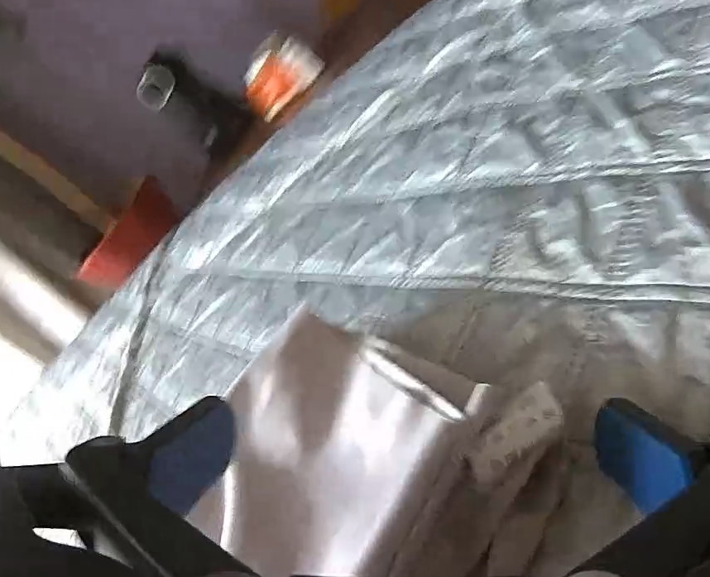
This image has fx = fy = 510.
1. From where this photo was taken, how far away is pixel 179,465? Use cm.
The estimated depth of pixel 179,465 from the camera is 10.7 cm.
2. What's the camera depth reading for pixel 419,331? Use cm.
The z-distance from the camera to pixel 419,331 is 19.2 cm.
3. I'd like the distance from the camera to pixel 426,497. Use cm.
Measured from the camera, pixel 426,497 is 13.3 cm away.
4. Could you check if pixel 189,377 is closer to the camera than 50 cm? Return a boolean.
true
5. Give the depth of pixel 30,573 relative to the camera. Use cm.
In camera coordinates, pixel 30,573 has a depth of 5.5 cm.
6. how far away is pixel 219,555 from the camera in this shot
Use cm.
The range from the camera to pixel 219,555 is 6.6 cm.
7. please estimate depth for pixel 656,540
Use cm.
The distance between the camera and pixel 656,540 comes out to 6.2 cm.
